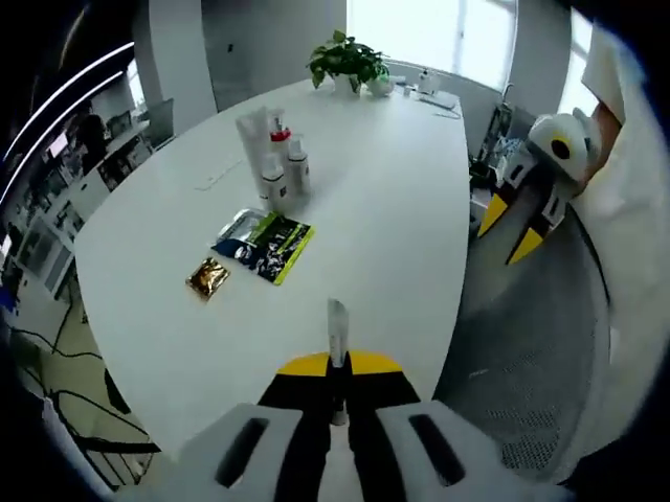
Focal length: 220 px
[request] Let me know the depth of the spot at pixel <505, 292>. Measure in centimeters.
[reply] The spot at pixel <505, 292> lies at roughly 25.0 centimeters from the camera.
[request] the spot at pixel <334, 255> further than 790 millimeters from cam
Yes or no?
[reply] no
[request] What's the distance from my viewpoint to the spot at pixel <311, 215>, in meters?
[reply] The depth of the spot at pixel <311, 215> is 0.385 meters.
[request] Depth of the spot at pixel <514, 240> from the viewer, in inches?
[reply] From where the picture was taken, the spot at pixel <514, 240> is about 10.6 inches away.
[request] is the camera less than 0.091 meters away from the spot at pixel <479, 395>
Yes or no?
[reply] no
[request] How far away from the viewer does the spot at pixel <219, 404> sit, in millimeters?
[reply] Seen from the camera, the spot at pixel <219, 404> lies at a depth of 196 millimeters.
